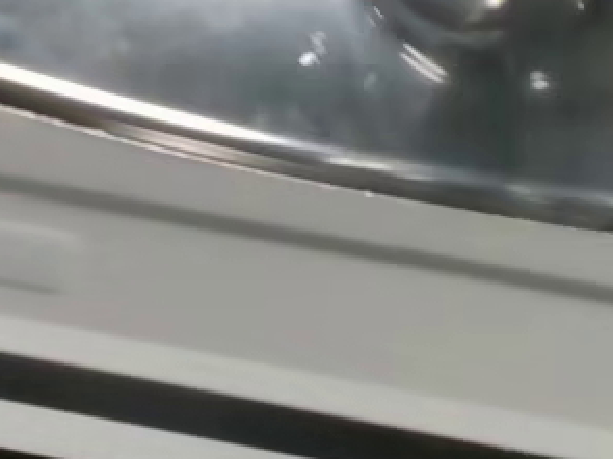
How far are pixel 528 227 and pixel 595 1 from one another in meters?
0.031

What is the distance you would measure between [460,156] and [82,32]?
51 millimetres

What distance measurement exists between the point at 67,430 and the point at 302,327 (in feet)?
0.113

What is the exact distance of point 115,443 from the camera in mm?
171

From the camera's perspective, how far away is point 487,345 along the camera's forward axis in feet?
0.550

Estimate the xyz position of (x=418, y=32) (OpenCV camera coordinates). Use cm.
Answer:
(1.5, -2.6, 16.6)

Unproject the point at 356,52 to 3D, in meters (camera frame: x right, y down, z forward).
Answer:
(0.006, -0.023, 0.165)

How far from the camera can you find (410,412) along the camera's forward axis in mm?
166

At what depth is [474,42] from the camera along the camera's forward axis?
0.165 meters

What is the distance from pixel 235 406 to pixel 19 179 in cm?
4.4

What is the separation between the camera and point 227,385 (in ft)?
0.554

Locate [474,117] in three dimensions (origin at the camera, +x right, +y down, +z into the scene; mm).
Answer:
(21, -14, 160)

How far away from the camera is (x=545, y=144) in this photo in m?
0.158

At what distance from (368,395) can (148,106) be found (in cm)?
4.7

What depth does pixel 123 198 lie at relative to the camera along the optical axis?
0.178 m

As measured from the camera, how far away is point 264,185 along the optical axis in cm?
17.8

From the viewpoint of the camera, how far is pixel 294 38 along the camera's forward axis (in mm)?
166

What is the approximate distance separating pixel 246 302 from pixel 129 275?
0.016 metres
